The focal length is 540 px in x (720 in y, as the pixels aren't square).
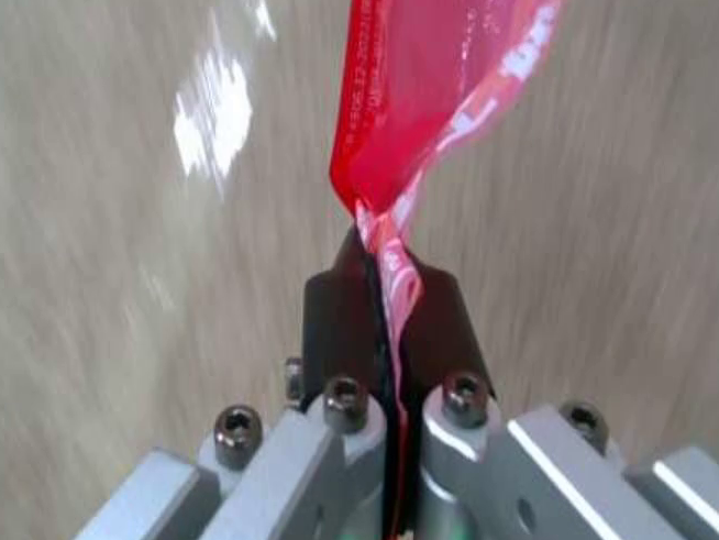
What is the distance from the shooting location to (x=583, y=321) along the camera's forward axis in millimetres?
184

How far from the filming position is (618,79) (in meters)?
0.188

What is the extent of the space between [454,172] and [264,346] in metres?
0.109

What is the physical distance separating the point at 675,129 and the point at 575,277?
1.83 inches

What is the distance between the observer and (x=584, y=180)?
7.46 inches

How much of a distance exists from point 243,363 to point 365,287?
153 millimetres

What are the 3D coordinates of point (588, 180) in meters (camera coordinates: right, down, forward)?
(0.078, -0.023, 0.189)

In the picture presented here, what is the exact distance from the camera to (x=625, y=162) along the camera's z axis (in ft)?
0.603

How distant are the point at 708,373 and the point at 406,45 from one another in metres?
0.122

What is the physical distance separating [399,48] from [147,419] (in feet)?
0.777

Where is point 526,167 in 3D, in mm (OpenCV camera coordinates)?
(60, -28, 200)

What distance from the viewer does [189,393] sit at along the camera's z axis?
27.6 cm

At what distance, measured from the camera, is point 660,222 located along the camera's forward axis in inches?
6.96

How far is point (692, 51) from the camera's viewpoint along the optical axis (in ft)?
0.584

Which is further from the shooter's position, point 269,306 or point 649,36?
point 269,306

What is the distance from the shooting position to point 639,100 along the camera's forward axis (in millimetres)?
184

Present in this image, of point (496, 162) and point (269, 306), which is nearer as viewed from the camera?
point (496, 162)

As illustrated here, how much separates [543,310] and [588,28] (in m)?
0.077

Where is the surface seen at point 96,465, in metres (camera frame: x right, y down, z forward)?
(-0.154, 0.086, 0.302)

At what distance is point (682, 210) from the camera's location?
174mm
